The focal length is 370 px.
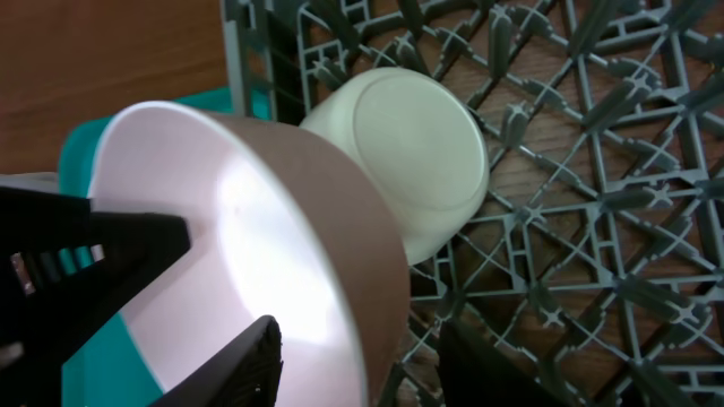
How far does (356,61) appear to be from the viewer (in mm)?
312

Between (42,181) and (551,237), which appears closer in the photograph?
(551,237)

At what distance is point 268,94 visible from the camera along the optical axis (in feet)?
0.875

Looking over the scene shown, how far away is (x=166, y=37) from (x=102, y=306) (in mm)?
360

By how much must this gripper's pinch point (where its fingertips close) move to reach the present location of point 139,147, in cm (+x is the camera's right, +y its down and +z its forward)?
(-7.8, -5.4, 3.5)

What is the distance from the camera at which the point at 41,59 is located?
46.4 cm

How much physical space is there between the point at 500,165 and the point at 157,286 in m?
0.230

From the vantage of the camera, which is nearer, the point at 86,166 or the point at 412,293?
the point at 412,293

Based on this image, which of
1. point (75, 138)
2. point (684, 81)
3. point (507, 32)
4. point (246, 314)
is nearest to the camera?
point (246, 314)

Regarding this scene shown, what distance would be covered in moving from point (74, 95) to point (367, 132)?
443 mm

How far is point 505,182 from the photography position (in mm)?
267

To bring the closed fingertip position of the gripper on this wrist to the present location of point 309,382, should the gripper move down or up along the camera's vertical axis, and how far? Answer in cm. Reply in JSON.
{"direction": "down", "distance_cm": 3.6}

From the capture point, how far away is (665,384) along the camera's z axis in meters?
0.199

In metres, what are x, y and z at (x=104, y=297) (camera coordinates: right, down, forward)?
(-0.090, 0.034, 0.128)

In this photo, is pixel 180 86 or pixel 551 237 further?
pixel 180 86

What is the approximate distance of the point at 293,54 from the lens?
31.6 centimetres

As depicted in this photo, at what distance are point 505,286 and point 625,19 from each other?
0.194 metres

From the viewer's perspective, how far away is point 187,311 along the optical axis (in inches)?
6.49

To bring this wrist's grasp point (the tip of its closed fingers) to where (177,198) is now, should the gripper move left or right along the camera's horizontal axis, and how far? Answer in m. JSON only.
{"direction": "left", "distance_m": 0.075}

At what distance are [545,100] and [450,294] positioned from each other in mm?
151

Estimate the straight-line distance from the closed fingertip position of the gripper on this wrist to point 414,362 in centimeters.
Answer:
20.7

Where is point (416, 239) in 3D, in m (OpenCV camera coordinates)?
(0.030, 0.020, 0.191)

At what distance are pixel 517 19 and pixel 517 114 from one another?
115mm

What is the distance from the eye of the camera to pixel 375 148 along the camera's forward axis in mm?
181

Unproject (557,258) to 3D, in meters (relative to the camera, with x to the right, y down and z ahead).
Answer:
(0.135, 0.039, 0.248)

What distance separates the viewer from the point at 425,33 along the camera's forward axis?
0.289 meters

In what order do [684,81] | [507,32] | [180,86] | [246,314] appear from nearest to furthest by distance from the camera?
[246,314] → [507,32] → [684,81] → [180,86]
